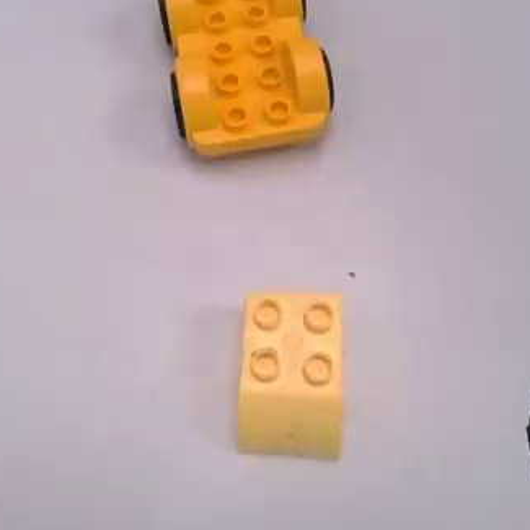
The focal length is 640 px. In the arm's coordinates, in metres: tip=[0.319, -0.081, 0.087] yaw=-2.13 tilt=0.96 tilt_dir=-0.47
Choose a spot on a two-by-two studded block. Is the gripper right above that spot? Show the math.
Two-by-two studded block: at (291, 403)
Spot straight below the gripper: (277, 467)
Error right in the picture ≈ 0.006 m
Error up in the picture ≈ 0.017 m
Picture right, in the arm's axes = (cos(yaw), sin(yaw)) = (cos(-2.13), sin(-2.13)) = (-0.531, -0.848)
Picture up, in the arm's axes = (-sin(yaw), cos(yaw)) = (0.848, -0.531)
Move = error right * picture right + error up * picture up = 0.006 * (-0.531, -0.848) + 0.017 * (0.848, -0.531) = (0.011, -0.014) m
New position = tip + move = (0.319, -0.081) + (0.011, -0.014) = (0.330, -0.095) m
Length of the move = sqrt(0.011^2 + (-0.014)^2) = 0.018 m
Lined up (within 0.02 m)? 0.018 < 0.02, so yes
